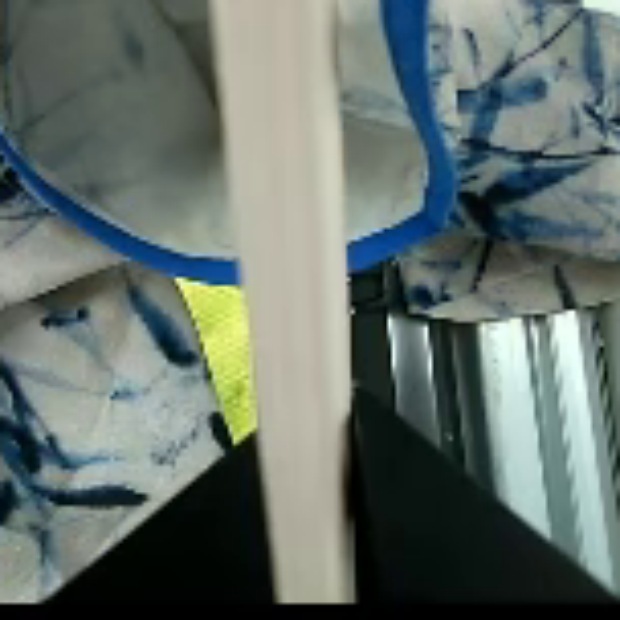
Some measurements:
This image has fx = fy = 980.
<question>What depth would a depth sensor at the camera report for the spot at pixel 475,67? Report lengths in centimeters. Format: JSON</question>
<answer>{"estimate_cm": 25.7}</answer>
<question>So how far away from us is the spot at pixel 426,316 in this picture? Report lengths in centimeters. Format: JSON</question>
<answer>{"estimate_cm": 26.9}</answer>
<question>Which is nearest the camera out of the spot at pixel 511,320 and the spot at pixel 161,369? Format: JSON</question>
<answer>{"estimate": "spot at pixel 161,369"}</answer>
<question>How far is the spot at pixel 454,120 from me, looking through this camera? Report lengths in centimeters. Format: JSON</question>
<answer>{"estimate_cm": 24.9}</answer>
